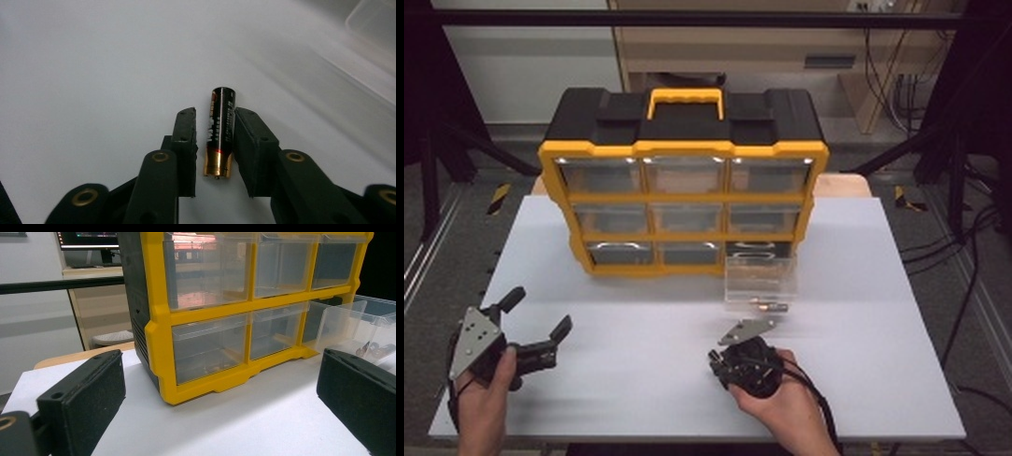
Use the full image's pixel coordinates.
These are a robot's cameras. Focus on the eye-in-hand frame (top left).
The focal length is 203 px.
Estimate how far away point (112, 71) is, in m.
0.142
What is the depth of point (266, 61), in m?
0.135
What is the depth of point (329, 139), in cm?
11.4
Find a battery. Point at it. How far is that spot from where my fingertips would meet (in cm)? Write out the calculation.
Where the fingertips would meet: at (213, 127), depth ≈ 11.2 cm
Battery: at (220, 135), depth ≈ 10.6 cm
Forward = object depth - fingertip depth = 10.6 - 11.2 = -0.6 cm
Right of the fingertips ≈ 0.3 cm
Down from the fingertips ≈ 0.4 cm
Total distance = √(forward² + right² + down²) = √((-0.6)² + 0.3² + 0.4²) = 0.8 cm
